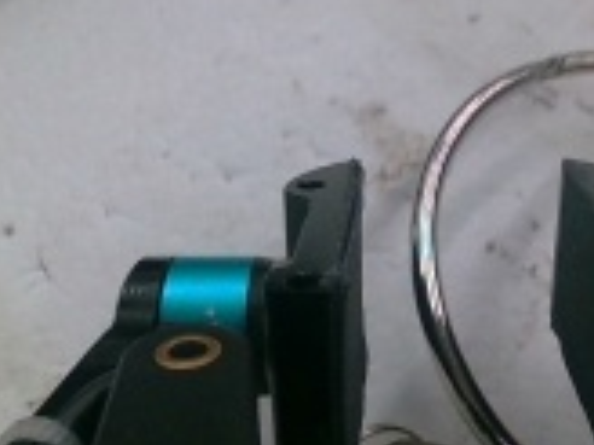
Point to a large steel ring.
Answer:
(432,236)

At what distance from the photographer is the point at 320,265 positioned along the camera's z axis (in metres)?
0.076

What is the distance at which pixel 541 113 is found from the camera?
142 millimetres

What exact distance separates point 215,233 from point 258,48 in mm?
40

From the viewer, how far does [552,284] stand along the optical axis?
11.4cm

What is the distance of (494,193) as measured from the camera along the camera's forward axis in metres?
0.134

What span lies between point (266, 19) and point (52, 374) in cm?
7.7

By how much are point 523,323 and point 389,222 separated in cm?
2.8

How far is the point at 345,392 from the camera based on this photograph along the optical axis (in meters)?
0.078

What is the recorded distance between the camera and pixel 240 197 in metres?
0.135

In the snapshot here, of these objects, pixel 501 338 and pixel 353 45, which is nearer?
pixel 501 338

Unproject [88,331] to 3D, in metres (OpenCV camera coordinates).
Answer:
(-0.031, 0.016, 0.124)

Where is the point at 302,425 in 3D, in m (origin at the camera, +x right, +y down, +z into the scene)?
(0.001, 0.020, 0.077)

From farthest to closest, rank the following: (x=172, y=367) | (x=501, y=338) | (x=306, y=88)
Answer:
(x=306, y=88), (x=501, y=338), (x=172, y=367)

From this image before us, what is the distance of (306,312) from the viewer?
0.074 meters

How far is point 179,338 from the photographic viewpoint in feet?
0.244

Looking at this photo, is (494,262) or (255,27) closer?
(494,262)

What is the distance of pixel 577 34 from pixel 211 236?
83 mm
